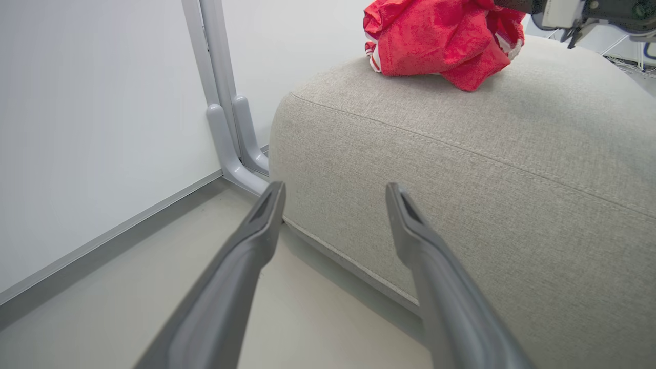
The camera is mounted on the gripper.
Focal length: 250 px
From the grey post at (225, 103) to the white wall at (103, 127) it is 0.229 m.
From the clothing at (436, 41) to the spot at (292, 300) it is 0.437 m.
From the spot at (411, 24) to the spot at (253, 255) it is 0.305 m.
